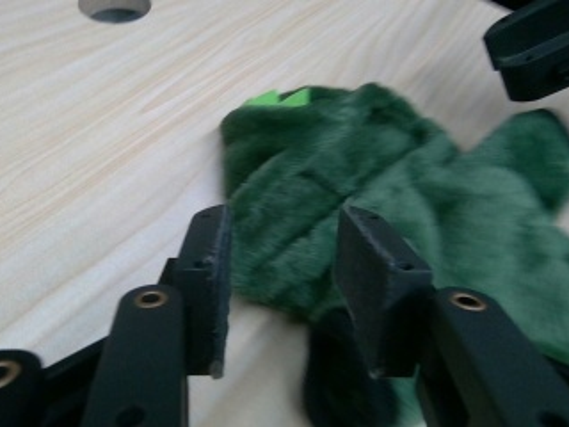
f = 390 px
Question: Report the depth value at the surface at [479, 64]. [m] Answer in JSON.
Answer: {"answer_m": 0.300}

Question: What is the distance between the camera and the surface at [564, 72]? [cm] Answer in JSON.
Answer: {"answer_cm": 18.1}

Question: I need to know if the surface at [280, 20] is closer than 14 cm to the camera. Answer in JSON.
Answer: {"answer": false}

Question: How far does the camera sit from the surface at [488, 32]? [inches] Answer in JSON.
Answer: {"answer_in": 8.2}

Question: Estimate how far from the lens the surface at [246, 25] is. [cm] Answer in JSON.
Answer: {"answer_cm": 27.6}

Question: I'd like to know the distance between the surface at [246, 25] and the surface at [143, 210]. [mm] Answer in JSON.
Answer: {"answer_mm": 170}

